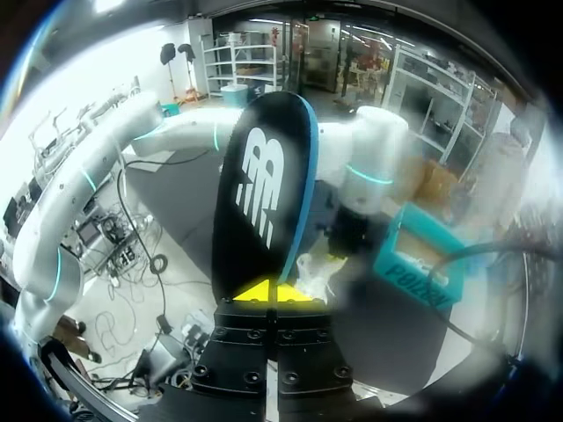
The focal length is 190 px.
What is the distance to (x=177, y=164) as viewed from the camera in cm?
103.8

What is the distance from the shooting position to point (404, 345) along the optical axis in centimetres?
42.3

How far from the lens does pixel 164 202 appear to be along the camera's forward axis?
2.774 ft

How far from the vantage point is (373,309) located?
533 mm

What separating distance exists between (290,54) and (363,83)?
201.6 centimetres

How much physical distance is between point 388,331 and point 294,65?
3.809 metres

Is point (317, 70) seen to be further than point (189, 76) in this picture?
Yes

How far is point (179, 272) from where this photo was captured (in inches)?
54.08

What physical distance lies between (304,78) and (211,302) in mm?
4192

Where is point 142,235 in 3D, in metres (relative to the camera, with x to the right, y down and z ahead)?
(-1.397, 0.229, 1.569)

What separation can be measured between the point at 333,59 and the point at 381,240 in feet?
17.688

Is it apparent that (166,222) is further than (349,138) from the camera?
Yes

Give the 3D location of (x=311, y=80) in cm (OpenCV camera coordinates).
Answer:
(108.8, -402.1, 450.8)

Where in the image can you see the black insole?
(262, 180)

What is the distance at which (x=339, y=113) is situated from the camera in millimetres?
3366

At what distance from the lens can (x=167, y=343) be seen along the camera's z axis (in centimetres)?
79.7

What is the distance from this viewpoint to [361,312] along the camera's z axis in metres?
0.531

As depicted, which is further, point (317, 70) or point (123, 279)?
point (317, 70)
